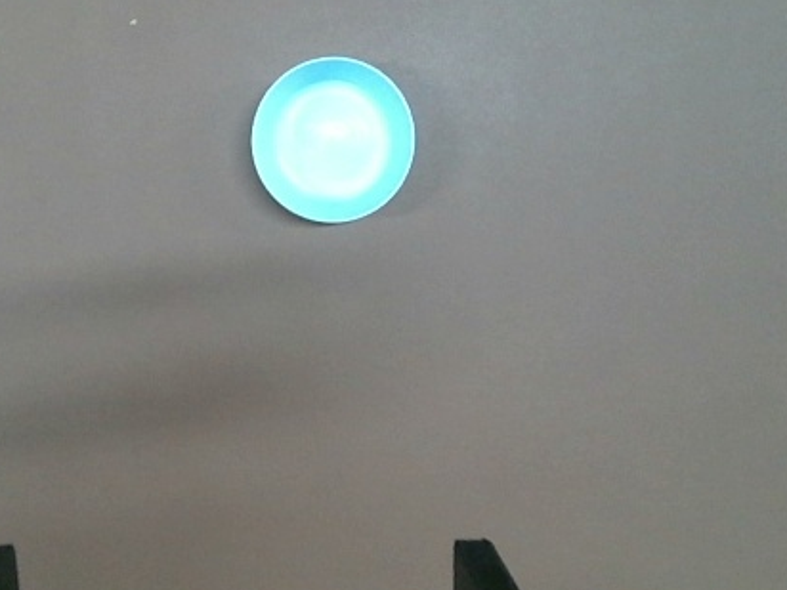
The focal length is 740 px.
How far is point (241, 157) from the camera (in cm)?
59.4
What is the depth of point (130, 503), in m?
0.649
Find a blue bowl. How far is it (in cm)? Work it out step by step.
Location: (333, 138)
Opposite edges: (333, 58), (333, 222)
Span in the image = 222 − 58 = 164 px
True span ≈ 12.5 cm
Depth = focal length × true span ÷ span in the image = 740 × 12.5 ÷ 164 = 56.4 cm
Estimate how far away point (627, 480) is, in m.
0.627
